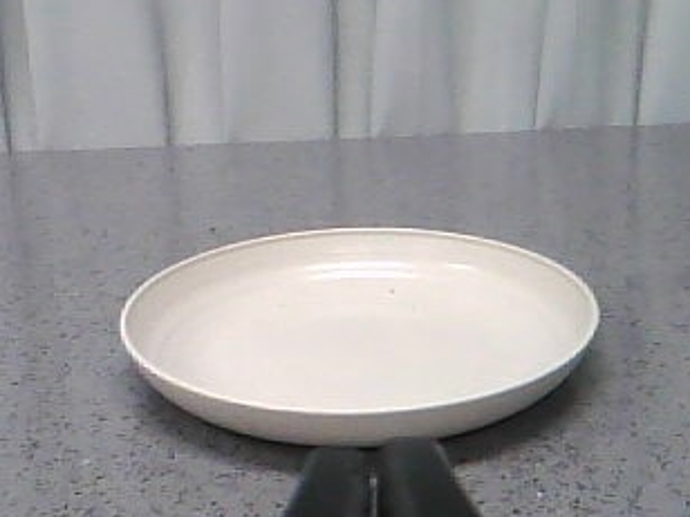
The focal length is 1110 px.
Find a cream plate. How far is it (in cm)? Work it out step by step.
Position in the image: (361, 336)
Opposite edges: (122, 336), (592, 336)
Size in the image = 592 - 122 = 470 px
Physical size: about 18.7 cm
Depth = focal length * physical size / size in the image = 1110 * 18.7 / 470 = 44.2 cm
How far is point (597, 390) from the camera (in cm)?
44.7
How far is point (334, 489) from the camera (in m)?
0.104
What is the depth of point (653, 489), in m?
0.378
